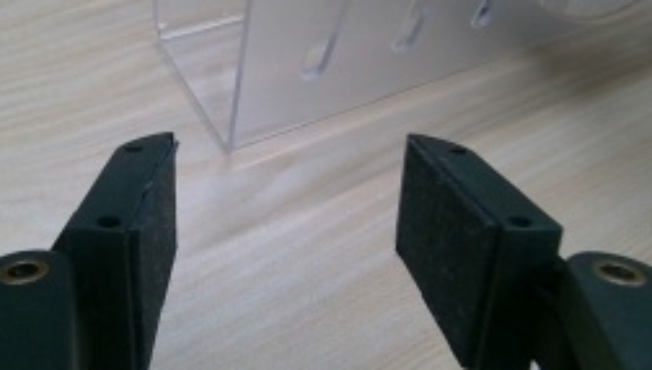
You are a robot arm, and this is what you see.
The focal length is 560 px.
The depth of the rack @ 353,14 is 18 centimetres.
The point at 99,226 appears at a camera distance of 8 centimetres.
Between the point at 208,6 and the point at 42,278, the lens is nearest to the point at 42,278.
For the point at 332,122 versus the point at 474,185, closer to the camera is the point at 474,185.
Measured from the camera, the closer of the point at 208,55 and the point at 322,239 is the point at 322,239.
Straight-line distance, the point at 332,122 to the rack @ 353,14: 5 centimetres.
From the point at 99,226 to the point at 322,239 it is 11 centimetres.
